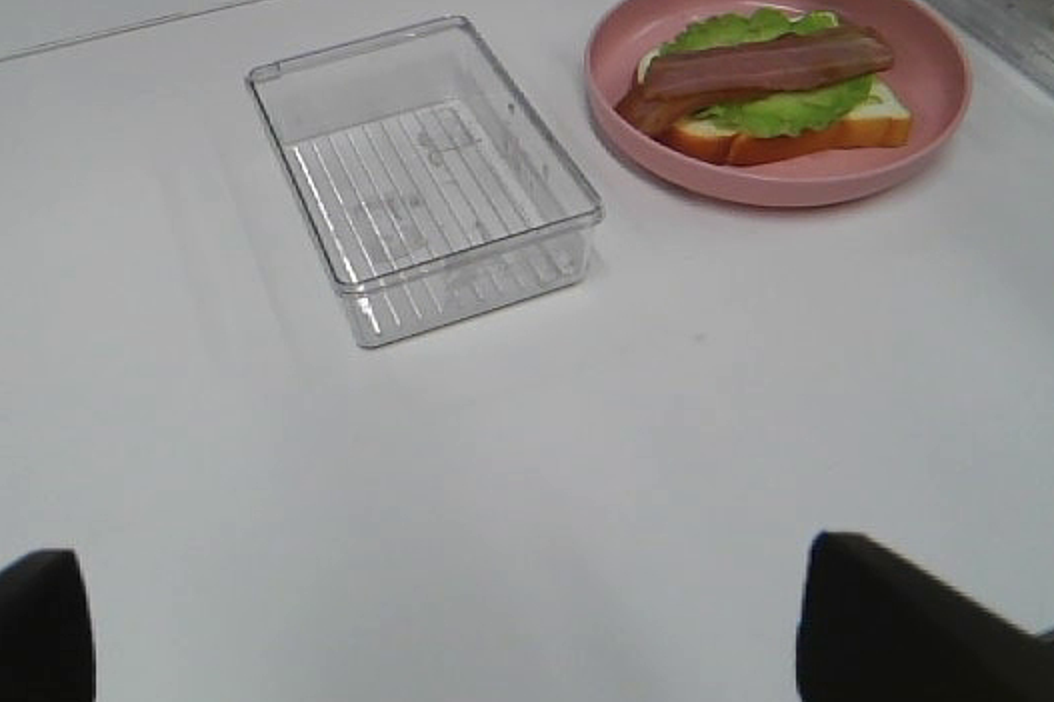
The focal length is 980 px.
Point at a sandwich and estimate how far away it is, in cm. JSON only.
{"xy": [767, 85], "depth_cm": 53.6}
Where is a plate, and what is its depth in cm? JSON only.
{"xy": [931, 79], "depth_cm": 56.1}
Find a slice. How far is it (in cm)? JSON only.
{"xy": [877, 123], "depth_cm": 53.1}
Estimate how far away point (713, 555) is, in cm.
39.4
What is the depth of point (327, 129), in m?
0.591
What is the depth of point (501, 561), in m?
0.397
